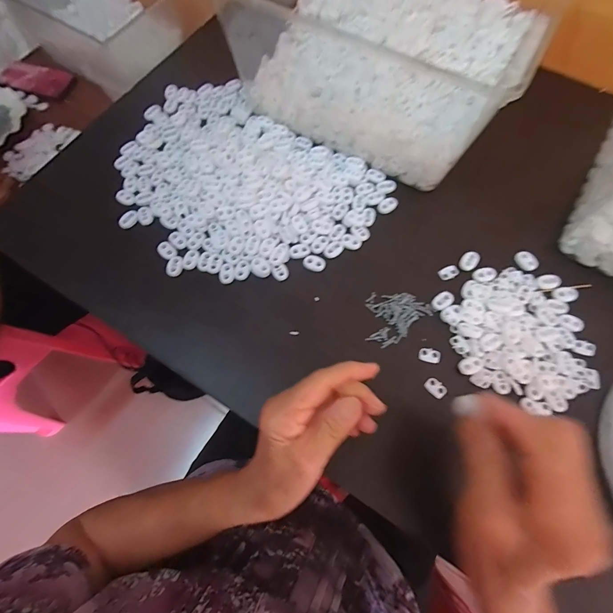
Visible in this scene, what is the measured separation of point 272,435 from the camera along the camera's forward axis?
0.743ft

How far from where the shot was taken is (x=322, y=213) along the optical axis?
368 mm

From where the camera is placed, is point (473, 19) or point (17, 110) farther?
point (17, 110)

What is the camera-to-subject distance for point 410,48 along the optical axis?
0.381 metres

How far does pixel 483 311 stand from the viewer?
0.325 meters

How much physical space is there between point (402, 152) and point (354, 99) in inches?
3.86

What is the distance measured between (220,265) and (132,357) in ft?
2.809

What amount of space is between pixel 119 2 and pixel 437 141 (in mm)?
877

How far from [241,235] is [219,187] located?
6.3 cm

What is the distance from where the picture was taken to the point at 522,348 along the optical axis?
0.313 metres

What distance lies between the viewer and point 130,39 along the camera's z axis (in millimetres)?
601

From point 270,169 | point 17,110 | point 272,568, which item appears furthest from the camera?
point 17,110

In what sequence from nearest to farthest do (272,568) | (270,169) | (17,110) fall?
(272,568), (270,169), (17,110)

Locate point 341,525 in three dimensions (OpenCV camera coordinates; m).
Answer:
(0.044, 0.277, 0.414)

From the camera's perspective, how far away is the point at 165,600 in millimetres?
243

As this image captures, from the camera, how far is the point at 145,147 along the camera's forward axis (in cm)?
40.1

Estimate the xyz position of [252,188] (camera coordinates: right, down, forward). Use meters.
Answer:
(-0.060, -0.130, 0.360)

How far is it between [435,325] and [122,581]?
0.348m

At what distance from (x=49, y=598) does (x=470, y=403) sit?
0.313 metres

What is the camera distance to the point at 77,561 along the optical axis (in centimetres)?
25.6

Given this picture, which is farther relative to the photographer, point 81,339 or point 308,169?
point 81,339

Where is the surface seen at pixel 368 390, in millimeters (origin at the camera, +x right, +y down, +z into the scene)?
(48, 65, 256)

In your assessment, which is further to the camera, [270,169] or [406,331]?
[270,169]
